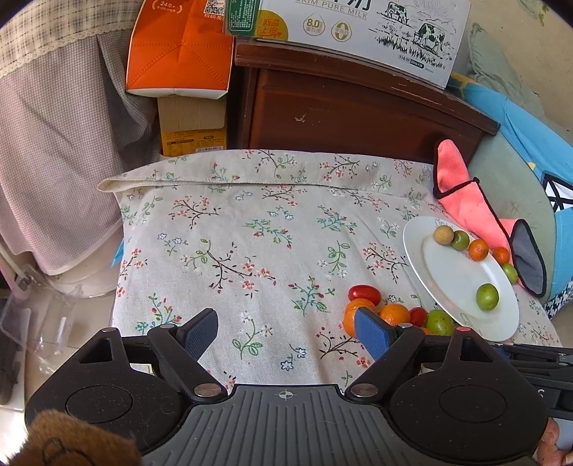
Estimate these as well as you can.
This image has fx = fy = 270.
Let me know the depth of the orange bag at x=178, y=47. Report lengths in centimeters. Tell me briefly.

Around 29.7 cm.

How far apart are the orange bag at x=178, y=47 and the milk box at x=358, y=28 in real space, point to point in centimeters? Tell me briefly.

Best guess: 26.8 cm.

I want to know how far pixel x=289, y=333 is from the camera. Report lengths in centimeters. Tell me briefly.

I'd say 20.9 cm.

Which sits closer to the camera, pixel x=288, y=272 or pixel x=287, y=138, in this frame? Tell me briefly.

The nearer one is pixel x=288, y=272.

